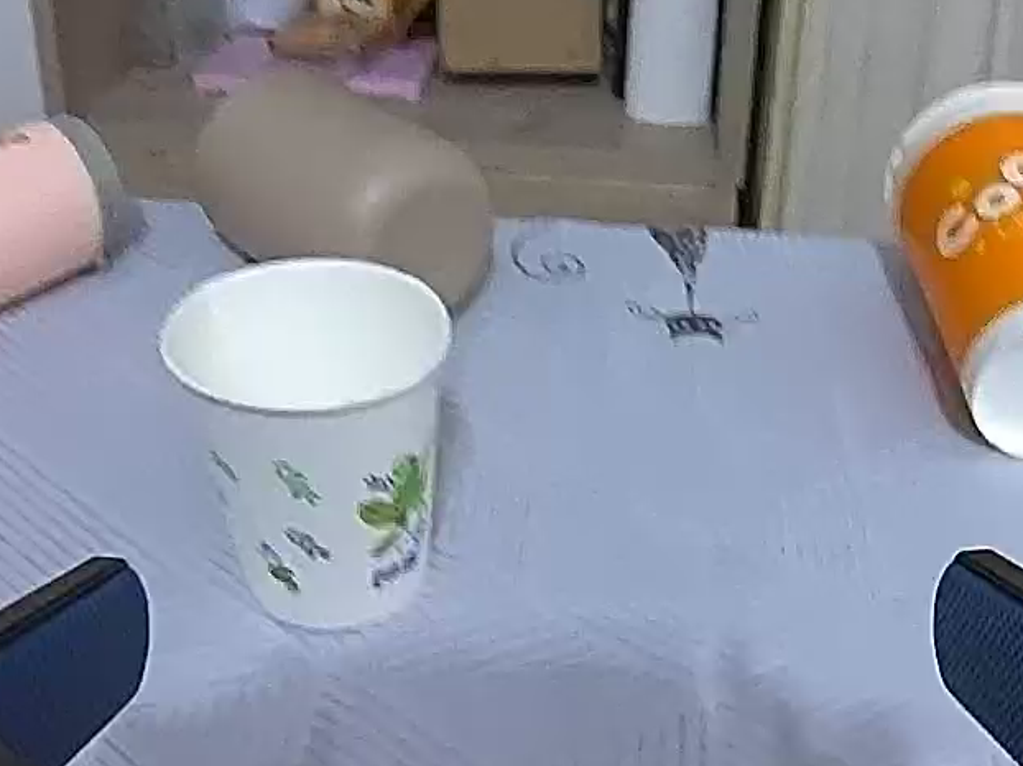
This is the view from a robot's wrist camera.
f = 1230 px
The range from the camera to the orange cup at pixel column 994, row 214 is 40.7 cm.
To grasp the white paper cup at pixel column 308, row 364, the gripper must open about 5.7 cm.
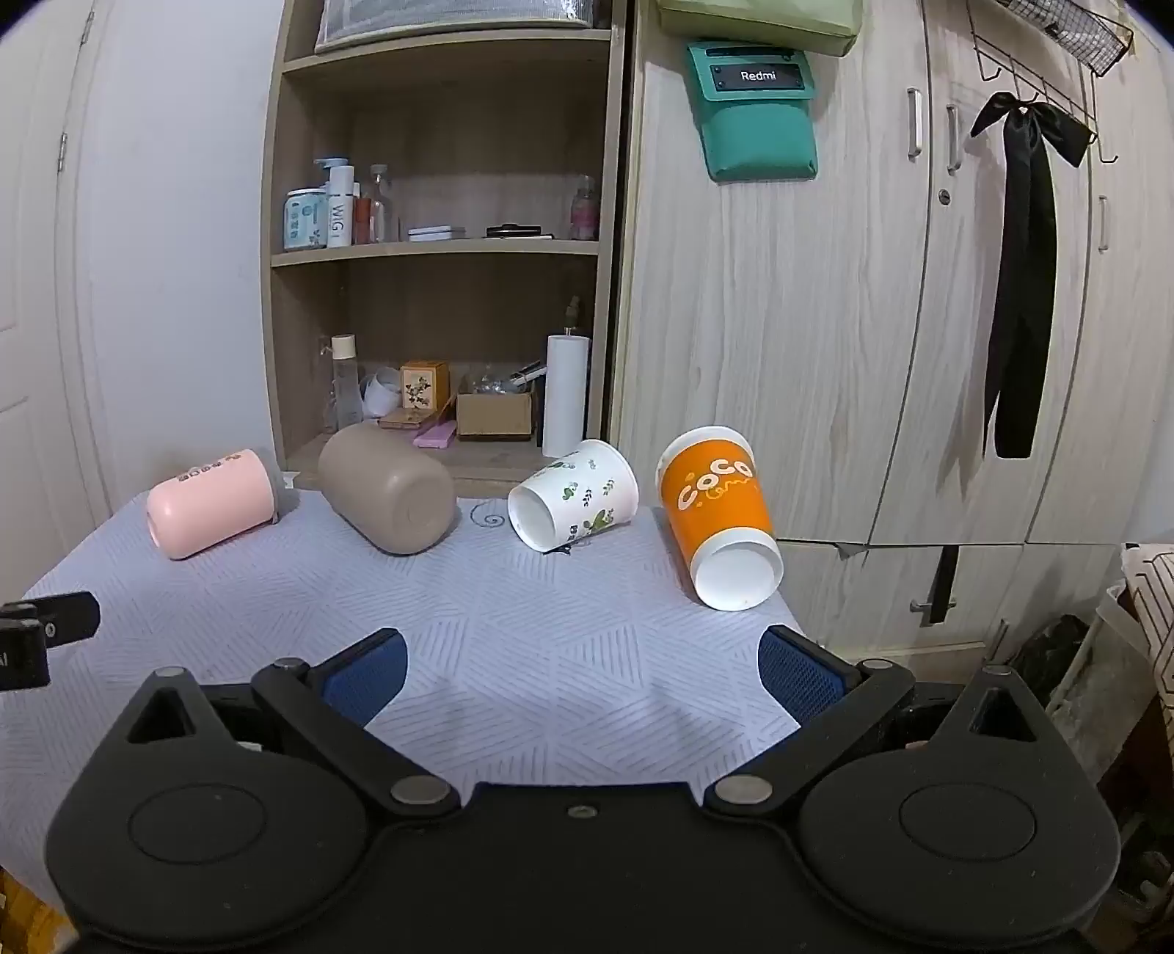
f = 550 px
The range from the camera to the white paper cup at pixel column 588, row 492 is 39.6 cm.
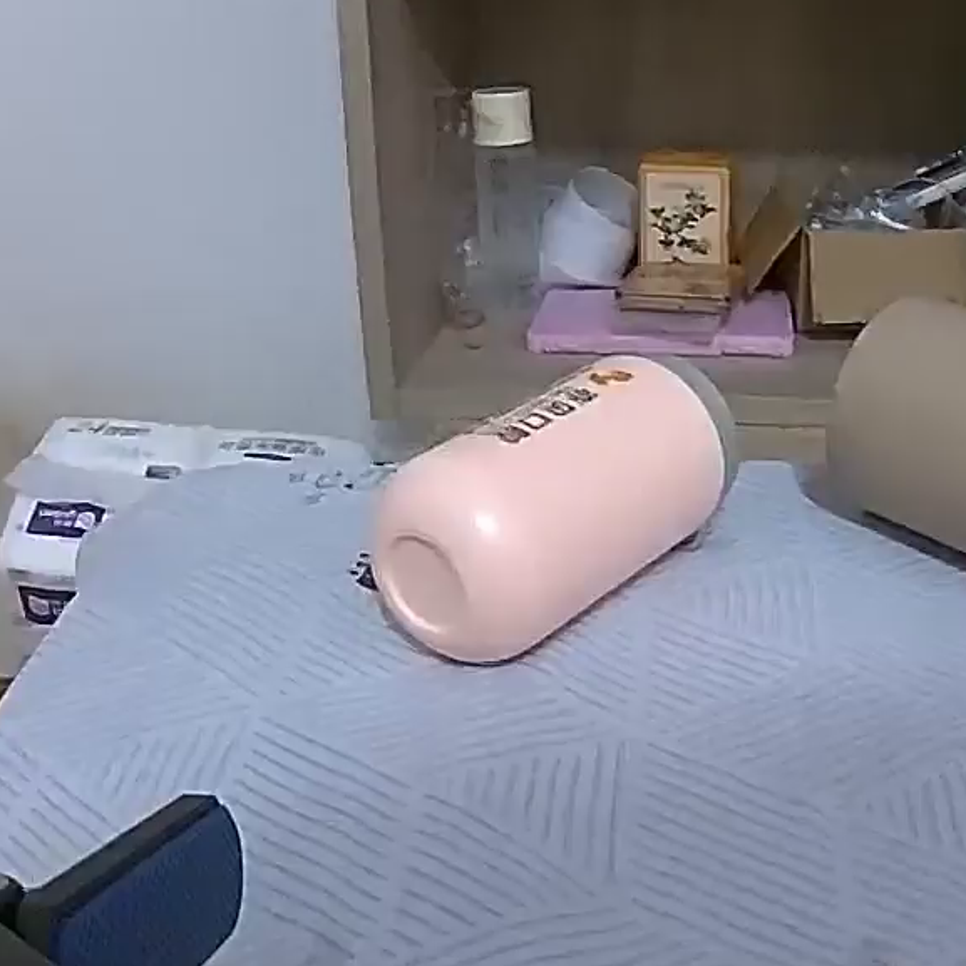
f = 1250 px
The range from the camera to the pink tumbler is 33.8 cm.
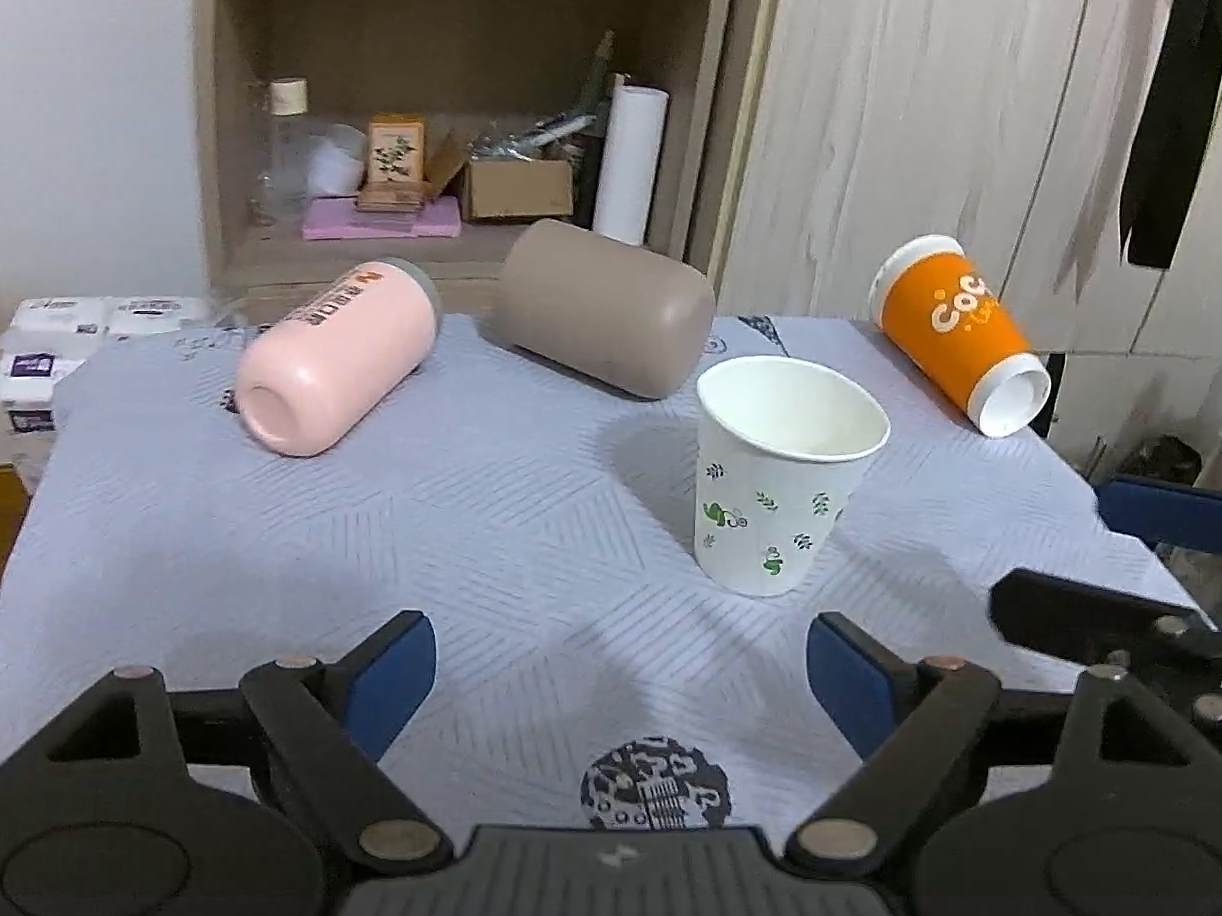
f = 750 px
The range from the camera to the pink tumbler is 30.5 cm.
